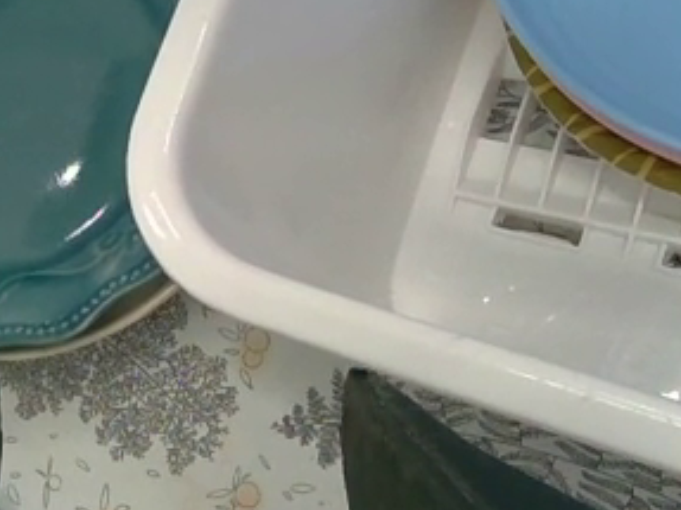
The spot at (480,397) appears at a camera distance of 6.7 in.
Along the camera's viewing axis, the spot at (20,504) is 14.7 in out.
The distance between the lens and the spot at (452,190) is 13.2 in.
The straight-line distance between the spot at (544,385) and the spot at (480,397) is 0.4 in.
The camera sees the spot at (98,430) at a depth of 14.7 in.
The photo places the spot at (41,300) at a depth of 12.8 in.
The distance from the camera to the spot at (100,487) is 14.5 in.
The depth at the spot at (544,385) is 6.6 in.
